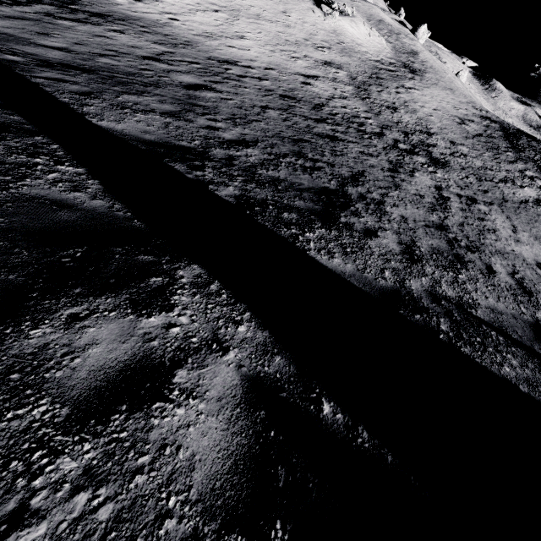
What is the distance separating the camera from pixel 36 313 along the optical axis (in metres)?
2.00

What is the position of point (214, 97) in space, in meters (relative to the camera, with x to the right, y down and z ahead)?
(-2.33, -7.16, 11.21)

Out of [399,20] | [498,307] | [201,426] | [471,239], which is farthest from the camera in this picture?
[399,20]

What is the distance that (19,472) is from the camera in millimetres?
1329

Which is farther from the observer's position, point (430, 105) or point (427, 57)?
point (427, 57)

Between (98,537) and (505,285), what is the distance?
935cm

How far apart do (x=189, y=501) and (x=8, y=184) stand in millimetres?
4068

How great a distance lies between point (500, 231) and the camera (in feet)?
37.0

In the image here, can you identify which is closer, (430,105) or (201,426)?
(201,426)

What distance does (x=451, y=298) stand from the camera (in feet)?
18.1

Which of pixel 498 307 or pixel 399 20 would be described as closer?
pixel 498 307

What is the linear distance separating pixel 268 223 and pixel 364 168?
7.34m

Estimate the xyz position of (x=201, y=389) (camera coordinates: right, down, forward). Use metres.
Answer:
(-0.53, 0.91, 2.07)

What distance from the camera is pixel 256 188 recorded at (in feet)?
20.7

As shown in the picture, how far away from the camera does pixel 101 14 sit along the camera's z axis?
14.4 m

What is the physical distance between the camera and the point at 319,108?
50.7ft

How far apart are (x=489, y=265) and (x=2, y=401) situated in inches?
402

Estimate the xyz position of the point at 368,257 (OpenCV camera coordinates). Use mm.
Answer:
(2008, -267, 5516)

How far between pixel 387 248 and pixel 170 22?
68.9 feet

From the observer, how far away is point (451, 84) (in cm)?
3912

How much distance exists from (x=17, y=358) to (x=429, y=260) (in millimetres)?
7331

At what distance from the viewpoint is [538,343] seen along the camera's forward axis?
5.28m

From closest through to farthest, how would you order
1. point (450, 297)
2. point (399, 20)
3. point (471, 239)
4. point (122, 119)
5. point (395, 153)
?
point (450, 297)
point (122, 119)
point (471, 239)
point (395, 153)
point (399, 20)
